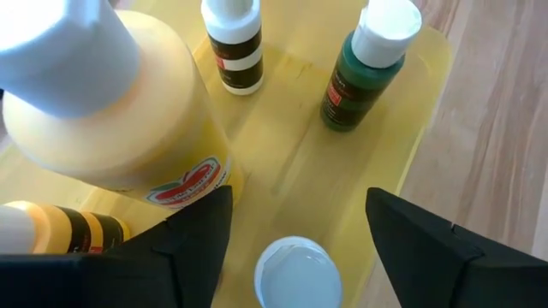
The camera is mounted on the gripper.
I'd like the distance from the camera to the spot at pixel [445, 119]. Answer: 21.9 cm or so.
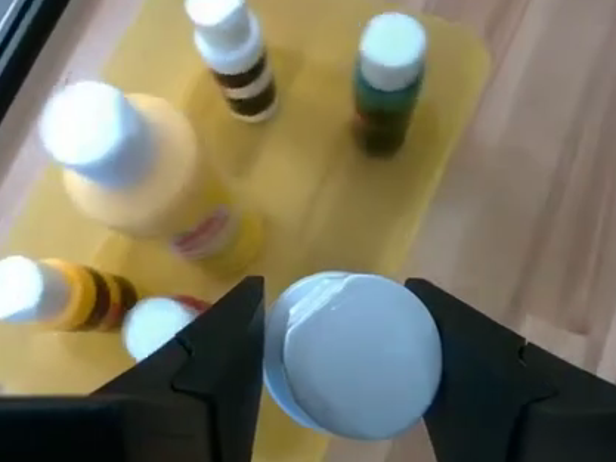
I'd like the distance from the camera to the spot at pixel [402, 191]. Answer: 29.2 cm or so.
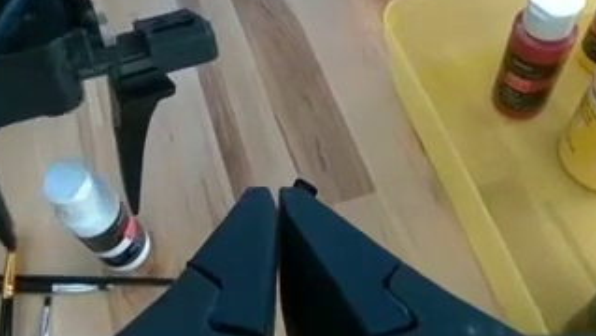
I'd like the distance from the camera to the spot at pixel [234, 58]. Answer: 45.7 cm or so.
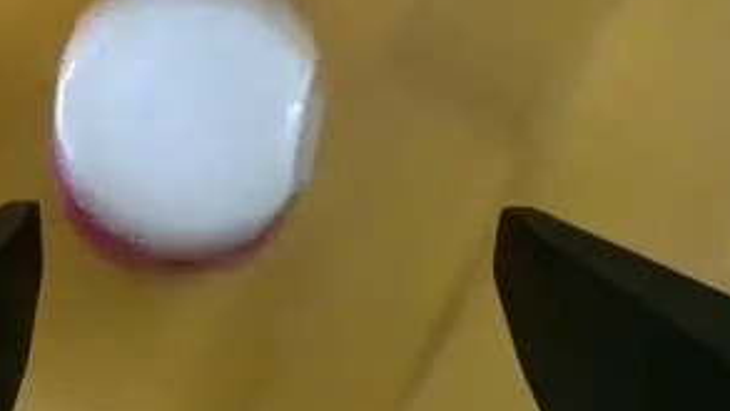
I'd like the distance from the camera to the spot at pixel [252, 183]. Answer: 7.8 cm or so.
